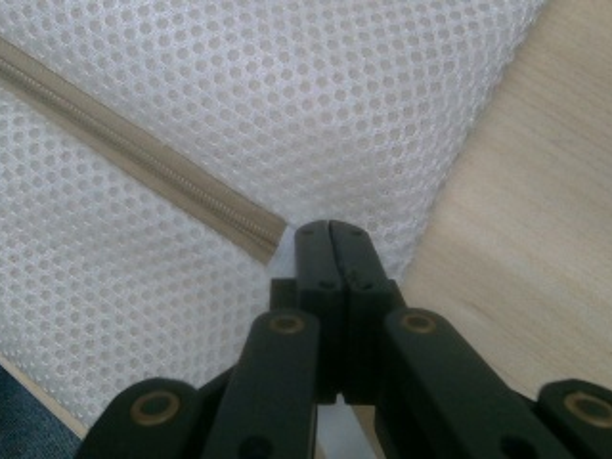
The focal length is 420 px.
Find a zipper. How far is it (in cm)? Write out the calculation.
Pixel: (253, 226)
Endpoints: (76, 134), (99, 101)
Size in pixels = sqrt((99 - 76)**2 + (134 - 101)**2) = 40 px
Physical size ~ 1.0 cm
Depth = focal length * physical size / size in pixels = 420 * 1.0 / 40 = 10.5 cm
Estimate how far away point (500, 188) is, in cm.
11.0
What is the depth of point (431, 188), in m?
0.104
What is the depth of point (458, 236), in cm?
11.1
